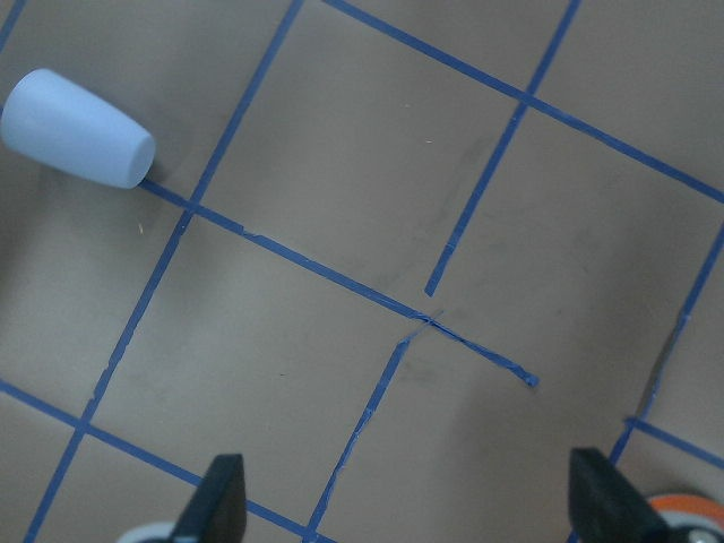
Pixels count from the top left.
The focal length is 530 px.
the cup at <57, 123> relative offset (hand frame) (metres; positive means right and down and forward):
(-0.271, -0.153, 0.290)
